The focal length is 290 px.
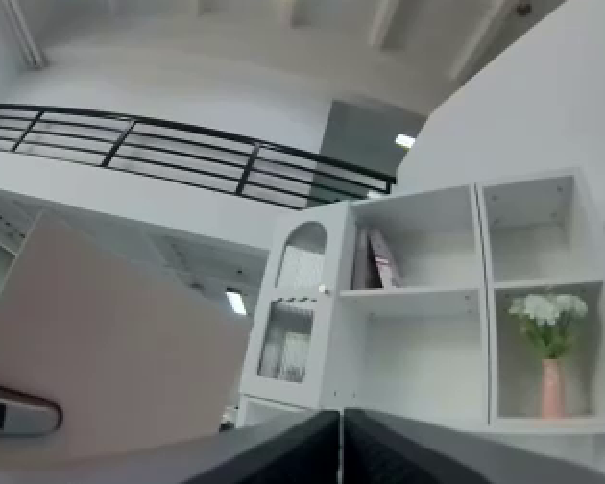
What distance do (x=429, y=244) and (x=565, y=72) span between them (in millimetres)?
975

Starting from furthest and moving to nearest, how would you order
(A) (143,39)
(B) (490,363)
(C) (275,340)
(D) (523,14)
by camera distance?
1. (A) (143,39)
2. (D) (523,14)
3. (C) (275,340)
4. (B) (490,363)

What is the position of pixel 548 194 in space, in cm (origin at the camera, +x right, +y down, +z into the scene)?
(69.0, -14.5, 64.5)

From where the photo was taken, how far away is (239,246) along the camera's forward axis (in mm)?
2585

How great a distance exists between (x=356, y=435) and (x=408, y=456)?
29 millimetres

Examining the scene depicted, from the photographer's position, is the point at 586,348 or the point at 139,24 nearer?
the point at 586,348

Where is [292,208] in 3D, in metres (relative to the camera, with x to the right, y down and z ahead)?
(-0.098, -0.333, 2.866)

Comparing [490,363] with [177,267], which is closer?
[490,363]

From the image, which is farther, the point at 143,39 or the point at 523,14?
the point at 143,39

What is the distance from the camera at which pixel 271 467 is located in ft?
0.219

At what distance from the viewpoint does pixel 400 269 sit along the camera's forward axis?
1.004 metres

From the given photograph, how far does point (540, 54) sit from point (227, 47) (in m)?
4.418

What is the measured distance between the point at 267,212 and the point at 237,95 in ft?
7.340

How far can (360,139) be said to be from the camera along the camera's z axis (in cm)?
425.6

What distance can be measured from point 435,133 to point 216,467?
2.507 metres

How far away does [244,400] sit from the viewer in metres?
0.821

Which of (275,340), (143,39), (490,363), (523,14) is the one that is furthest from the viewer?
(143,39)

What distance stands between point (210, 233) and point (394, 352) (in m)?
2.066

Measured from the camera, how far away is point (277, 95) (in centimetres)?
398.1

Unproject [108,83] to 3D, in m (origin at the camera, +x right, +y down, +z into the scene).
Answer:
(-3.040, -2.435, 3.861)

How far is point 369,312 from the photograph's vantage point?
90.2 cm

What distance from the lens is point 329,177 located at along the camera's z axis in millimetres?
3230

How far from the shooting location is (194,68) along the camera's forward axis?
4.094 metres
